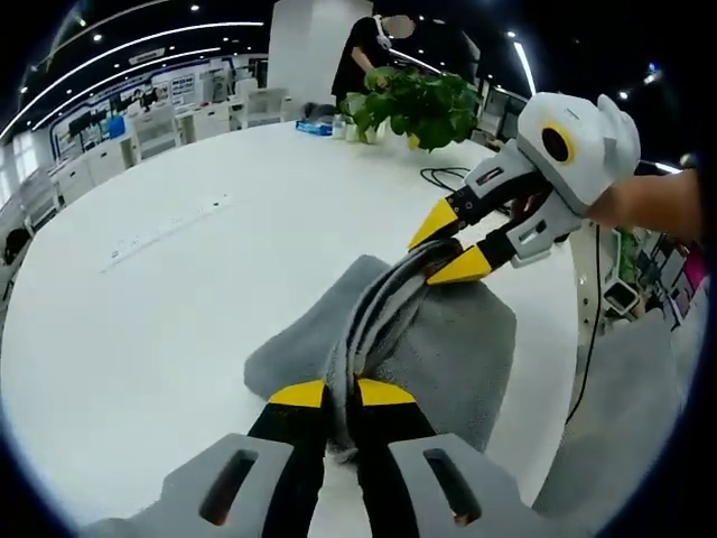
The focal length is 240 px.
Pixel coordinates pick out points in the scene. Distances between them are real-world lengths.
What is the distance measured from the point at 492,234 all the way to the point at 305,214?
27.1cm

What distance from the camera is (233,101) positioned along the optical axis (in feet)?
6.067

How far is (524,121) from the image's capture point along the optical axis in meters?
0.110

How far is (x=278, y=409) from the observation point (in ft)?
0.251

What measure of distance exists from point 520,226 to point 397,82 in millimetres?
570

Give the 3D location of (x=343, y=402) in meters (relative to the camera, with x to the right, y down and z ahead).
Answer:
(-0.003, 0.059, 0.098)

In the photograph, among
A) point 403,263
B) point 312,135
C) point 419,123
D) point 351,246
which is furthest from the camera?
point 312,135

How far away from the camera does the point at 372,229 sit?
344 millimetres

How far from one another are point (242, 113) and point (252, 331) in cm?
269.2

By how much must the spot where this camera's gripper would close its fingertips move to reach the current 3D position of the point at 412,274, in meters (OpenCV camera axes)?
(0.050, -0.050, 0.052)

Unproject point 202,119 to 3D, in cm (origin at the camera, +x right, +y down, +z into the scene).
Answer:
(-147.1, -153.0, 163.9)

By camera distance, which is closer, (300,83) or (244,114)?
(244,114)

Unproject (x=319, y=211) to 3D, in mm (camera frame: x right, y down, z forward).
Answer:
(-48, -98, 361)

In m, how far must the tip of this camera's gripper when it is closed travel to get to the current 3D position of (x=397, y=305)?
0.055

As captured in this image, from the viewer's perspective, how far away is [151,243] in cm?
26.5

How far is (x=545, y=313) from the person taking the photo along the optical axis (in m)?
0.267

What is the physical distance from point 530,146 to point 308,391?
21.2cm

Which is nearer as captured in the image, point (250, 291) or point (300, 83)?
point (250, 291)

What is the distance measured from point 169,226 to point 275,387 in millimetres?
318

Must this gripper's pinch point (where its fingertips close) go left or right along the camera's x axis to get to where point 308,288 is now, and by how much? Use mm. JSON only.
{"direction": "left", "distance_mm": 42}

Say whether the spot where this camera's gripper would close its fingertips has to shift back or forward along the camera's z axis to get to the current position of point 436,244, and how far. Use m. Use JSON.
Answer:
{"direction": "forward", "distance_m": 0.053}

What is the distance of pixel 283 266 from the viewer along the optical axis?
269 mm

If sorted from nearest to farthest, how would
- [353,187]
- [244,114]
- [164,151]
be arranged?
[353,187] → [164,151] → [244,114]

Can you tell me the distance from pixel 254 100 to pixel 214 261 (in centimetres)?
258.7

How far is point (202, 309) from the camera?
0.210 metres

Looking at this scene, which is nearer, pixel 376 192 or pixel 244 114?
pixel 376 192

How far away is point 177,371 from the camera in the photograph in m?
0.160
